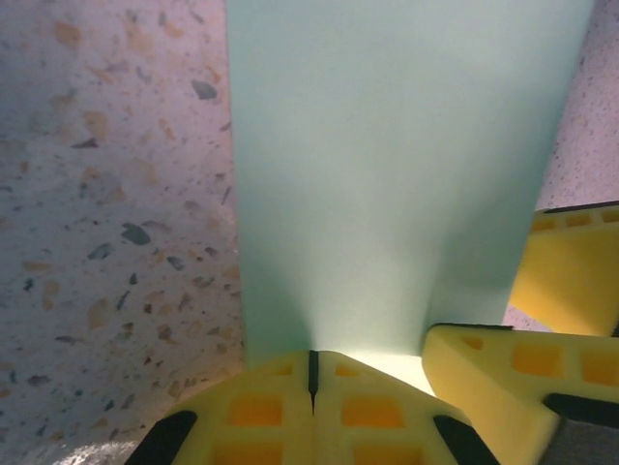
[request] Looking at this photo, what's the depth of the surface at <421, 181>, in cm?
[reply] 10.2 cm
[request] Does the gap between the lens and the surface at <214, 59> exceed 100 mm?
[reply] No
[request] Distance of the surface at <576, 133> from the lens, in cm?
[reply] 18.6 cm
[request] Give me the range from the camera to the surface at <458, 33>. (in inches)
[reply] 3.6 in
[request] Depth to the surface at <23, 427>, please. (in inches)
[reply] 2.4 in
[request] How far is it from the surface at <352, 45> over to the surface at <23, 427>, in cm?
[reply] 9.0 cm
